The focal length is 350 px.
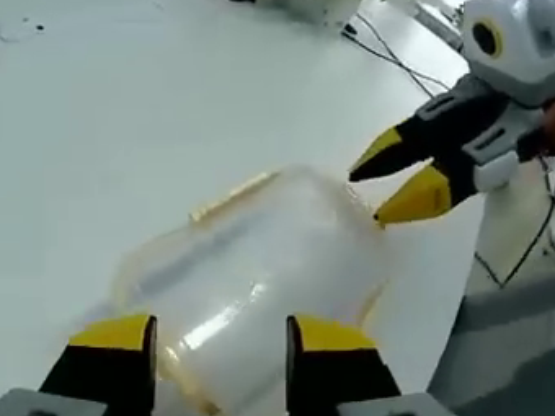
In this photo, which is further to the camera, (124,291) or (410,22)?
(410,22)

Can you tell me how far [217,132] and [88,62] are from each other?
17.0 cm

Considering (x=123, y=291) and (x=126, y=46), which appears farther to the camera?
(x=126, y=46)

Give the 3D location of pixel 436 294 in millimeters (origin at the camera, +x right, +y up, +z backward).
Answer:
(173, -97, -338)

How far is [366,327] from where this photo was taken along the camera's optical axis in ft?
0.908

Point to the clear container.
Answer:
(253, 283)

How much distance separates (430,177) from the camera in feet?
0.637

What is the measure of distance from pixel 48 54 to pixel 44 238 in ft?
0.777

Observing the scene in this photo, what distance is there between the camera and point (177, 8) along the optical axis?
1.577ft

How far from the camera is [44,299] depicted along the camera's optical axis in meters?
0.176

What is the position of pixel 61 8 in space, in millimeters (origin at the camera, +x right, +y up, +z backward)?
(-299, 275, -355)

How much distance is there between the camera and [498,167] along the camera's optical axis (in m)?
0.174

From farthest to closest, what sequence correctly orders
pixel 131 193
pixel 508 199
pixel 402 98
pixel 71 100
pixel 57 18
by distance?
pixel 508 199 → pixel 402 98 → pixel 57 18 → pixel 71 100 → pixel 131 193

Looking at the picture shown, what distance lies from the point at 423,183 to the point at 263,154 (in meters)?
0.190

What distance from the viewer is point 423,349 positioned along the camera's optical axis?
28.8 cm

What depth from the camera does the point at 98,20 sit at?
373mm

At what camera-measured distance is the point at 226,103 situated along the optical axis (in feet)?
1.222

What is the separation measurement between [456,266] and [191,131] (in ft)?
1.133
